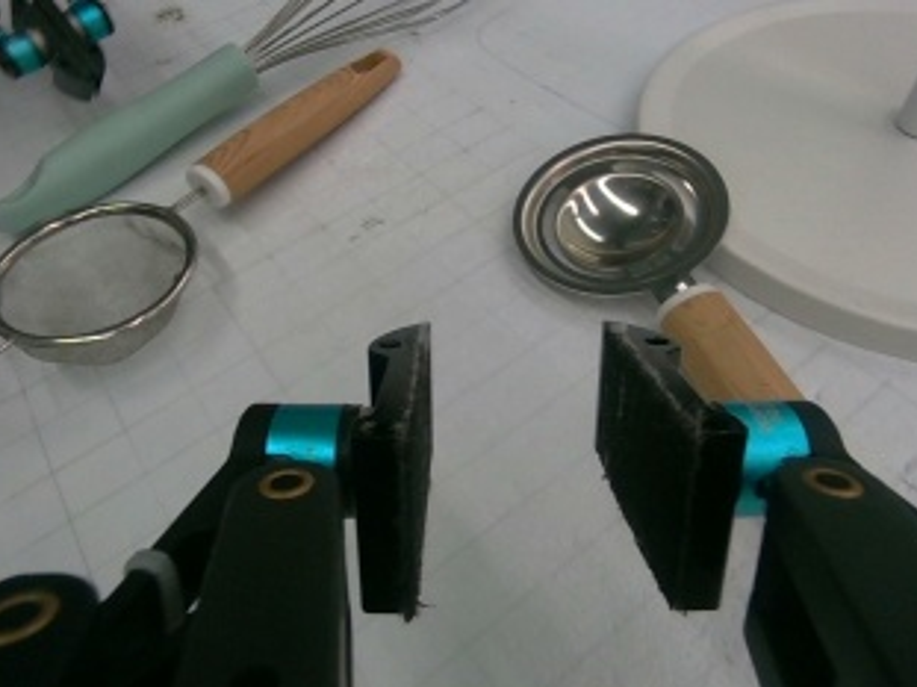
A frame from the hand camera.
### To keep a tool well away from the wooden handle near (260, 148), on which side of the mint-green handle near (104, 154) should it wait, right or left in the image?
left

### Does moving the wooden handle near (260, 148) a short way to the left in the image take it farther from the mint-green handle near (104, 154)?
no

